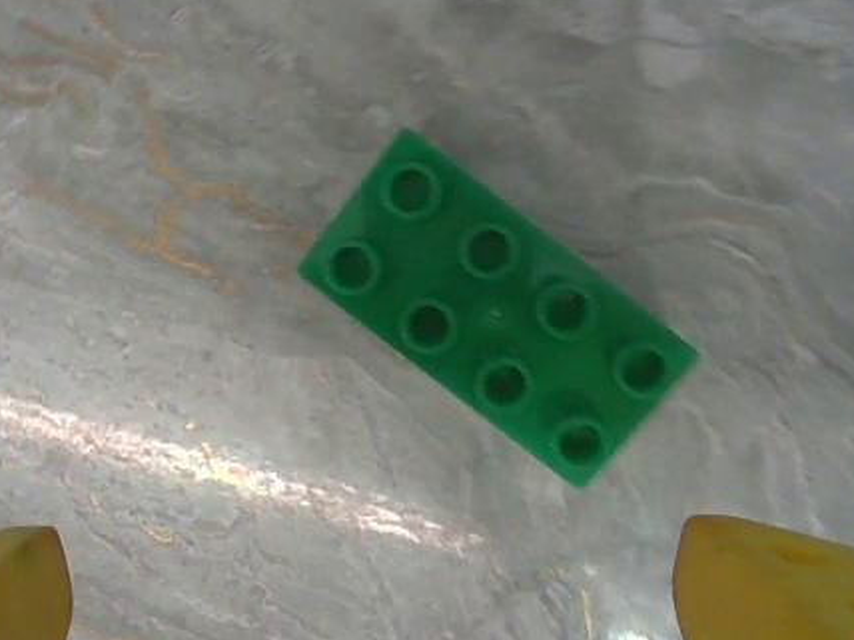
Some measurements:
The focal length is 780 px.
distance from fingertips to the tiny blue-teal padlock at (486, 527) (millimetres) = no tiny blue-teal padlock in view
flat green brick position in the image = (495, 306)
